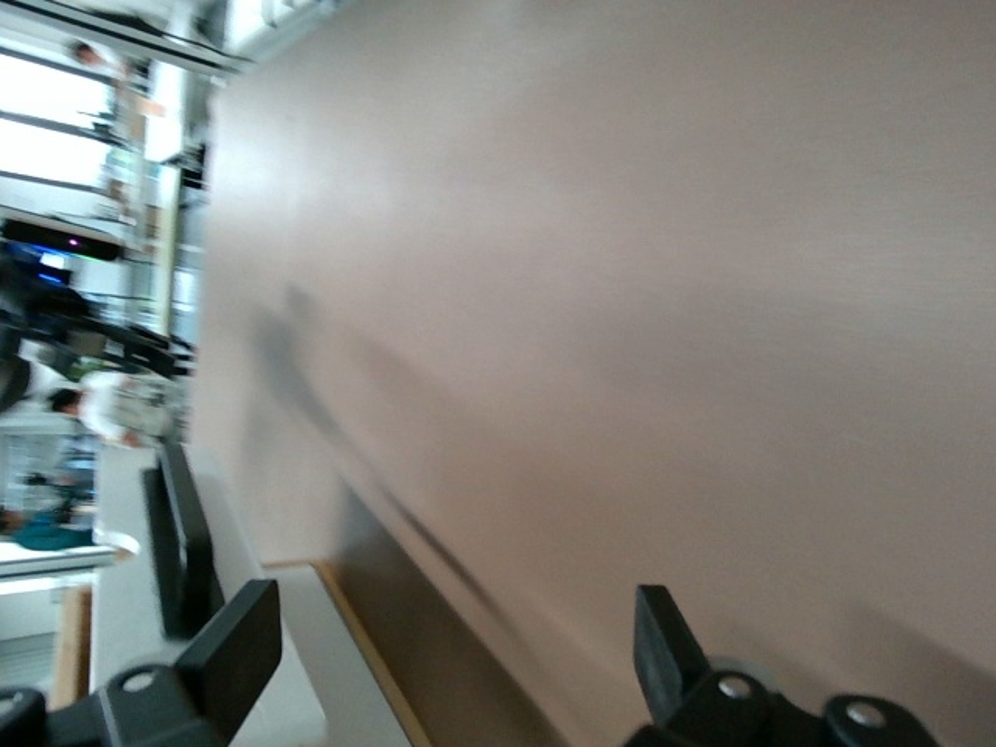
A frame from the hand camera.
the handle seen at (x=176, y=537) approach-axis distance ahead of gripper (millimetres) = 145
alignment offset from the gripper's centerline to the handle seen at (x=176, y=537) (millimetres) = 157 left and 41 down
